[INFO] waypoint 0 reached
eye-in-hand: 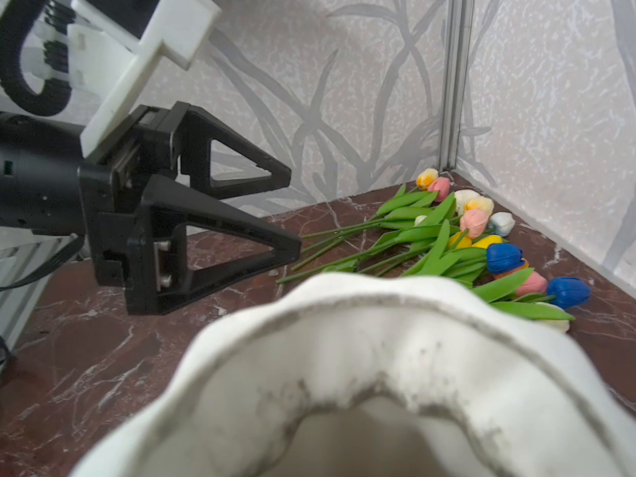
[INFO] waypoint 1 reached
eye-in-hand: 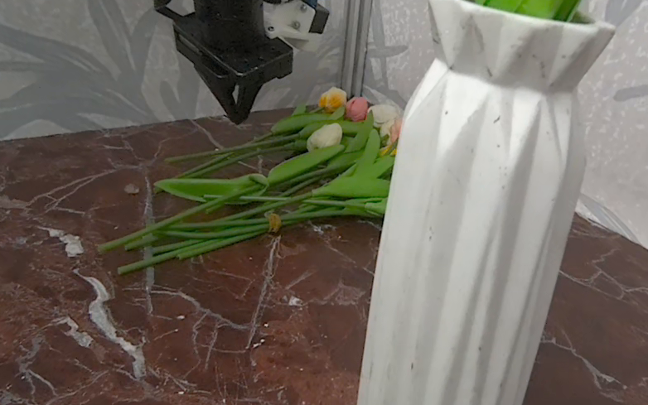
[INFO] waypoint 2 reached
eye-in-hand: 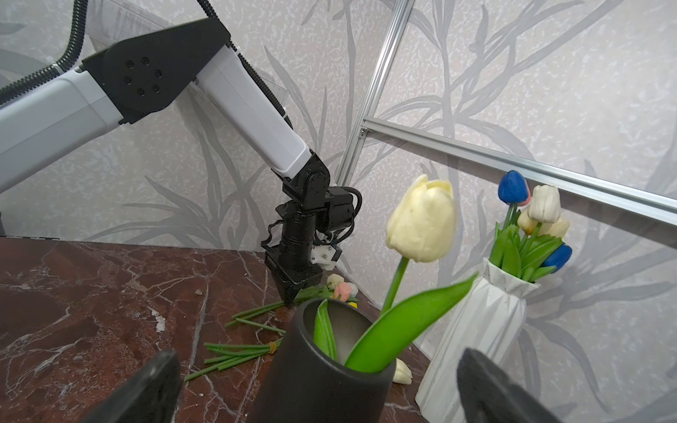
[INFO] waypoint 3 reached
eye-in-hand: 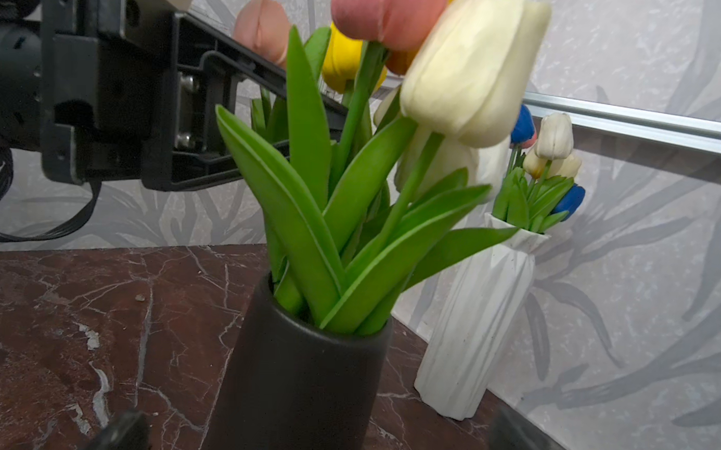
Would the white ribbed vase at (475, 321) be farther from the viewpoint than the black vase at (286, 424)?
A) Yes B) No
A) Yes
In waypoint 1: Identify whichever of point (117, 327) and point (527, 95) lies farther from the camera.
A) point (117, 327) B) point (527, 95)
A) point (117, 327)
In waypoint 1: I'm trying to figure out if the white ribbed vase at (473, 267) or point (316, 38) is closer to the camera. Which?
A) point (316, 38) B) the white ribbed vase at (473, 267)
B) the white ribbed vase at (473, 267)
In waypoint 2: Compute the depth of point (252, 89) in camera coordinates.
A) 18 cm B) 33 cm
B) 33 cm
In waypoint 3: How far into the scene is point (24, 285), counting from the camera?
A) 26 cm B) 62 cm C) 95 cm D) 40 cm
D) 40 cm
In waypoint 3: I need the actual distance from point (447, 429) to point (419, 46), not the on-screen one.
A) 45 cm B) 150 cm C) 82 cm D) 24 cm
A) 45 cm
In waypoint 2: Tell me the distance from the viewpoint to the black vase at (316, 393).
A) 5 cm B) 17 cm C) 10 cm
B) 17 cm
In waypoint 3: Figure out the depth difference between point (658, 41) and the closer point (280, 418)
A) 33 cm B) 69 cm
A) 33 cm
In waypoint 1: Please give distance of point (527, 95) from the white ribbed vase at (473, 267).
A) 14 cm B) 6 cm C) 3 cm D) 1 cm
B) 6 cm
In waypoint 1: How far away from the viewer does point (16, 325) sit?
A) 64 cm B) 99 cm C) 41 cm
C) 41 cm
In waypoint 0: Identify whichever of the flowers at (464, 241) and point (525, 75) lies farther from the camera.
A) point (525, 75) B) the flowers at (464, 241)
A) point (525, 75)
